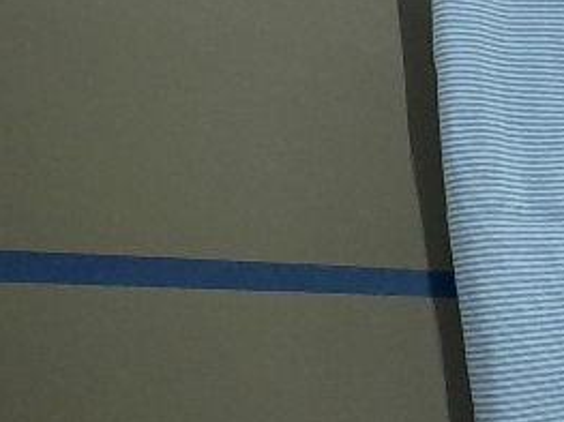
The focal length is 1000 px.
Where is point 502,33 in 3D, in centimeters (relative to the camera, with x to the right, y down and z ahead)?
(9.1, -7.3, 40.8)

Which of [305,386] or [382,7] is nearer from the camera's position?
[305,386]

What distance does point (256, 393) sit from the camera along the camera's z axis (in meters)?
0.34

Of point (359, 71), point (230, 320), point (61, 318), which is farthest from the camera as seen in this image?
point (359, 71)

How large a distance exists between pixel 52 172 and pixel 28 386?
0.07 metres

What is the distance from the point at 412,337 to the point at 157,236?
102mm

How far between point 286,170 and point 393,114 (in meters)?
0.05

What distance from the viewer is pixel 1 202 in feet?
1.04

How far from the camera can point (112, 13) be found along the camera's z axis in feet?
1.12

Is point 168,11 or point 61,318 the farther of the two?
point 168,11

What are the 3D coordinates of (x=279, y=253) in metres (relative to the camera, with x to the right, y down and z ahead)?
(-0.001, 0.015, 0.351)

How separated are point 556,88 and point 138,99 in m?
0.18

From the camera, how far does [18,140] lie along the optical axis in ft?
1.05

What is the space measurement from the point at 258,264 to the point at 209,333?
0.097ft

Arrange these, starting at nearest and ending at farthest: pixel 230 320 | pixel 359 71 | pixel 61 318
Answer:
pixel 61 318
pixel 230 320
pixel 359 71

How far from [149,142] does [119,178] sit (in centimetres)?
1.7

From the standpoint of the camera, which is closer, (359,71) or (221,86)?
(221,86)

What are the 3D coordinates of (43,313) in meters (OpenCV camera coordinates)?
(-0.075, 0.032, 0.315)

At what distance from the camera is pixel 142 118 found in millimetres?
339

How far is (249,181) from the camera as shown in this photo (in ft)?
1.15

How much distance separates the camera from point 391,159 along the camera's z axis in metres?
0.38

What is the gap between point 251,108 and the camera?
1.170ft

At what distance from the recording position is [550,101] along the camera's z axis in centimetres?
41.1
